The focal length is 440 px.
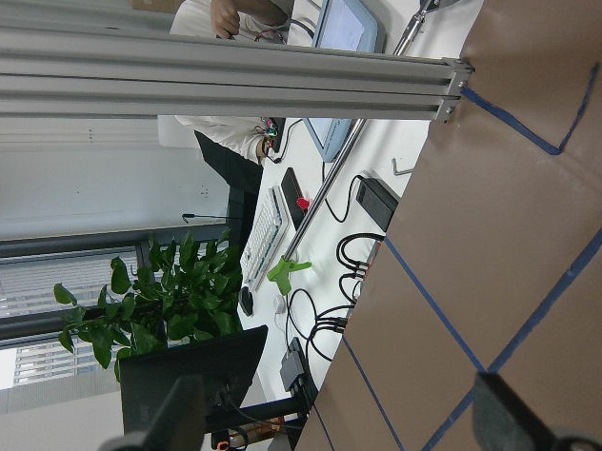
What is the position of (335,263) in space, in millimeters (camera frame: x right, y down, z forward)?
(76, 82, 971)

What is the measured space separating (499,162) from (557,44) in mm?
120

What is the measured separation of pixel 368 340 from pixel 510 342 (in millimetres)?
290

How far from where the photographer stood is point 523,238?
1.444ft

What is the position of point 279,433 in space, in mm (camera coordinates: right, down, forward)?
(-59, 573, 1220)

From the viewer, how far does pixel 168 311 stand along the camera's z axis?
2.873 m

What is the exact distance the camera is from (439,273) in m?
0.556

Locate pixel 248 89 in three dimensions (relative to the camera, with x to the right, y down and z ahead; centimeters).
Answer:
(-4.7, -12.1, 39.4)

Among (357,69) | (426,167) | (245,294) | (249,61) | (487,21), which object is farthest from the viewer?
(245,294)

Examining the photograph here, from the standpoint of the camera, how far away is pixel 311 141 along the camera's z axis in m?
1.027

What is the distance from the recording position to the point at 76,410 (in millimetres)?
2397

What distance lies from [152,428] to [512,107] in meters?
0.440

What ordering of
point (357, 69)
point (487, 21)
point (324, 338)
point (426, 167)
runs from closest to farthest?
point (357, 69) < point (487, 21) < point (426, 167) < point (324, 338)

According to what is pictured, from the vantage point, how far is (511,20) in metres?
0.430

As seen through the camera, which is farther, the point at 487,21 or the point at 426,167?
the point at 426,167

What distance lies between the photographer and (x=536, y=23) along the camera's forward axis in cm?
40.6

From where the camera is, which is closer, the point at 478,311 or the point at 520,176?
the point at 520,176

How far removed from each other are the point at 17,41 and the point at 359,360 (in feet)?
2.127

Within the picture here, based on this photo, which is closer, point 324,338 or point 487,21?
point 487,21

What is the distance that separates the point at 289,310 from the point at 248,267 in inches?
12.03

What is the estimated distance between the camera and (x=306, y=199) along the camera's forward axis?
1.071m

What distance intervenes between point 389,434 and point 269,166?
0.814 m

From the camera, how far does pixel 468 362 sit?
1.719 ft
